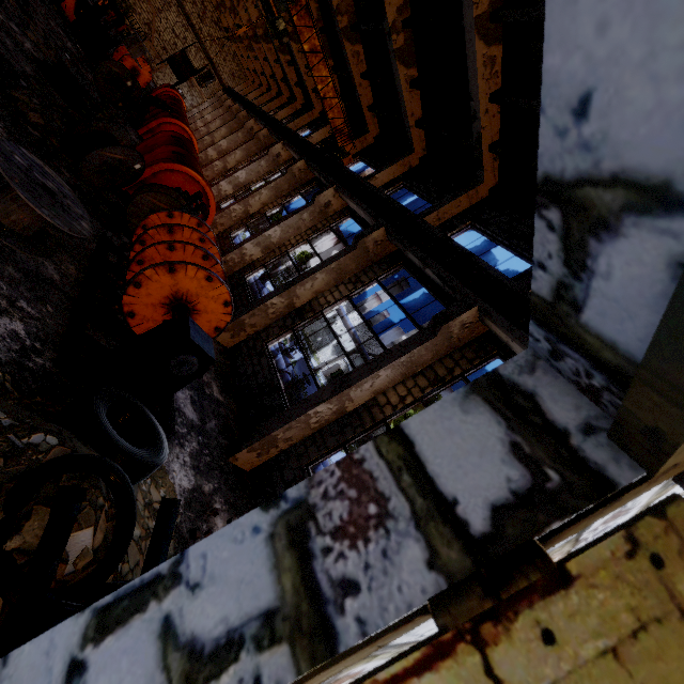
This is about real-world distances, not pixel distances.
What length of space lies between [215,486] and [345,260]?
740 cm

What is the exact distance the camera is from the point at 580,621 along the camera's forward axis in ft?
1.66

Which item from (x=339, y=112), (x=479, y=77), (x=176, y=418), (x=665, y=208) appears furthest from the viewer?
(x=339, y=112)

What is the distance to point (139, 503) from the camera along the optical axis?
14.9ft

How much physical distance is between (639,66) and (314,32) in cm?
1729

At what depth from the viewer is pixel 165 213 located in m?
7.92

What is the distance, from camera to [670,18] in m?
0.27

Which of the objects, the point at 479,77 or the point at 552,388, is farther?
the point at 479,77

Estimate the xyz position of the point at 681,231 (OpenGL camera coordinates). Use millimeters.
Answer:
(346, 113, -348)

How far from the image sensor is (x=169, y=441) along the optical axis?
6156 mm

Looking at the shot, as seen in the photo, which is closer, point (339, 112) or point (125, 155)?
point (125, 155)

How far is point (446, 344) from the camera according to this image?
7.95m

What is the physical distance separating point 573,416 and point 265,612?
69 centimetres

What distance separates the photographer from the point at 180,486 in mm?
5863

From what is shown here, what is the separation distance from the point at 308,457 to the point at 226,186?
60.5 ft

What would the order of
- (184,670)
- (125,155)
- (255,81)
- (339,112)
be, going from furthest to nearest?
(255,81)
(339,112)
(125,155)
(184,670)

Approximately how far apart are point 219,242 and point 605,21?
725 inches

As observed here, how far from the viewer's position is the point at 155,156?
12031 mm

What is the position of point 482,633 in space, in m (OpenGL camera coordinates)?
(0.21, -0.43, -0.51)

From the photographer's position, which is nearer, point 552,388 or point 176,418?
point 552,388

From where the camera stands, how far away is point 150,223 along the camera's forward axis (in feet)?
26.1

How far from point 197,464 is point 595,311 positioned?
23.8 feet

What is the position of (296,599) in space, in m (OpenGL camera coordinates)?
(-0.08, -0.47, -0.63)
